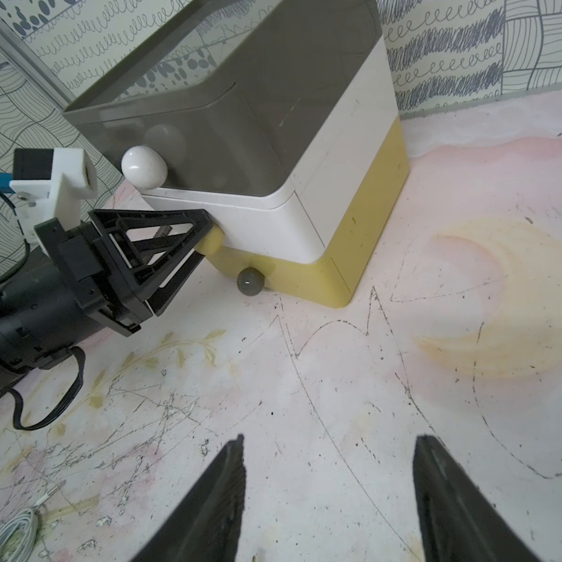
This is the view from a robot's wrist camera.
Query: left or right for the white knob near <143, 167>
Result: left
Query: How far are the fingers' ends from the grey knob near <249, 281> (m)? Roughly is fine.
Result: ~0.24 m
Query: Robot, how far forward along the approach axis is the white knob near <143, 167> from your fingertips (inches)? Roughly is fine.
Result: ~6 in
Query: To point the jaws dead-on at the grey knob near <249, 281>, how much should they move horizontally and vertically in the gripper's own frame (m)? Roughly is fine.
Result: 0.08 m to the left, 0.06 m down
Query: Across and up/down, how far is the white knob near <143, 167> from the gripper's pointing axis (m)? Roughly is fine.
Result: 0.13 m to the left, 0.05 m up
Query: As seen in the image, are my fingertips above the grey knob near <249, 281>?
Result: no
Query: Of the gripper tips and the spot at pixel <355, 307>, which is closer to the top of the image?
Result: the spot at pixel <355, 307>
